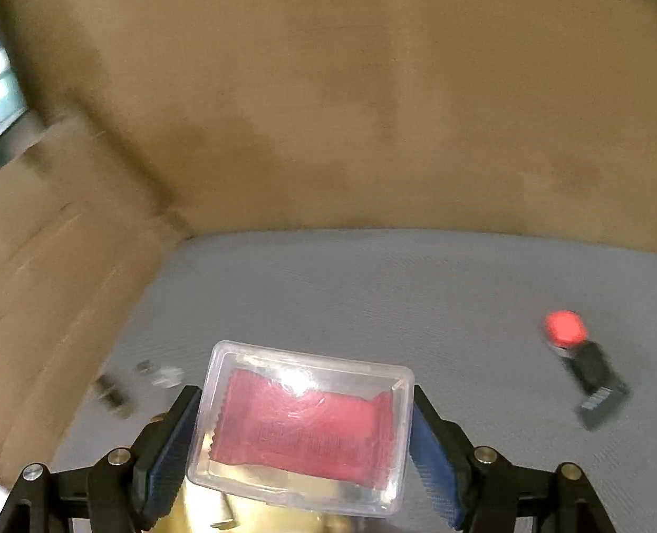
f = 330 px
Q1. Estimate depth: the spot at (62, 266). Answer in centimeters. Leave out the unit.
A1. 40.0

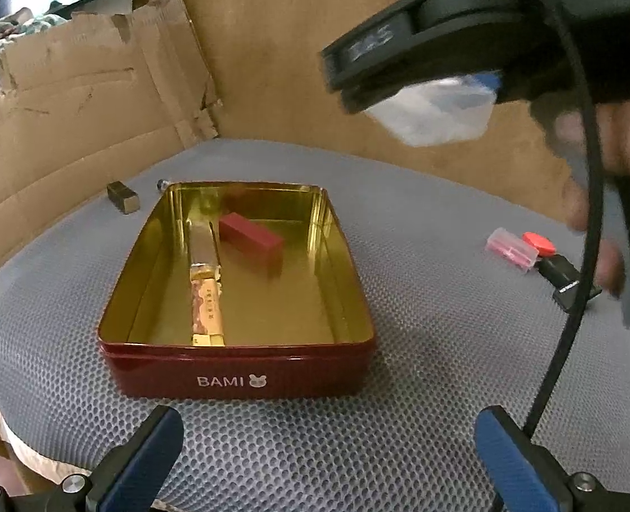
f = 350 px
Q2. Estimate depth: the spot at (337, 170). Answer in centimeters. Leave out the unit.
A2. 57.4

